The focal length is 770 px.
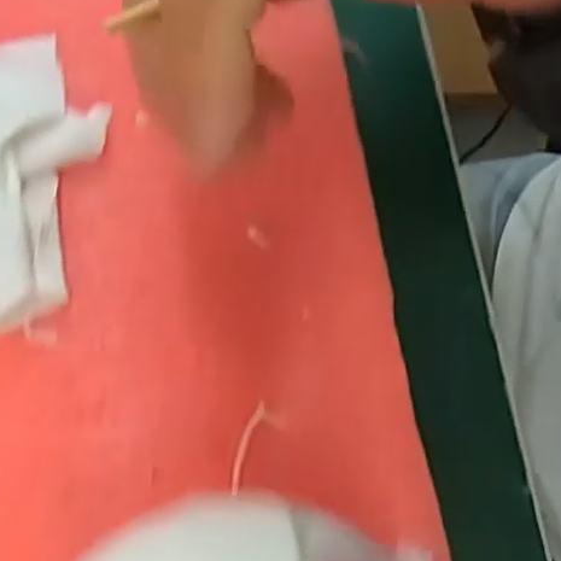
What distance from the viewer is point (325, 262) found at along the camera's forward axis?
0.224 m

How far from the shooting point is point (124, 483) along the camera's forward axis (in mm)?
206

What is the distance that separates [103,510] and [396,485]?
7.8 cm

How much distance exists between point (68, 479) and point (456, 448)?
5.24 inches

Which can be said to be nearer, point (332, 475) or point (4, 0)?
point (332, 475)

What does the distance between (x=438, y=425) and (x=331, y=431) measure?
0.250ft

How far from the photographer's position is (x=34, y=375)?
0.212 meters

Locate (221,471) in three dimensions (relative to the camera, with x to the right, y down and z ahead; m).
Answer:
(-0.016, 0.050, 0.205)

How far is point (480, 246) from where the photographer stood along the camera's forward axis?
247mm

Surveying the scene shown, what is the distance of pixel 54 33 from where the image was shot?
236 millimetres

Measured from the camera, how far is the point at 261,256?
0.222 m

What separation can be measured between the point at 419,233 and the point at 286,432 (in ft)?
0.337

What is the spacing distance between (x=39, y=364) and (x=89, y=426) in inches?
0.86

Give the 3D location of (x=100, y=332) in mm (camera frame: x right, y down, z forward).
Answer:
(-50, 14, 214)

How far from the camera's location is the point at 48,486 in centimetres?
20.6

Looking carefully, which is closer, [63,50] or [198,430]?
[198,430]

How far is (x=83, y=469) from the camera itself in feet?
0.679

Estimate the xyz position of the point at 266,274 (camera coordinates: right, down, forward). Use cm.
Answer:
(-0.4, -0.2, 22.0)

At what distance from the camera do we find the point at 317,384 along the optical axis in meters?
0.213

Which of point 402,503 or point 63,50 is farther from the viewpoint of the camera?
point 63,50

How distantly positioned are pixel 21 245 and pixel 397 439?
0.115 m
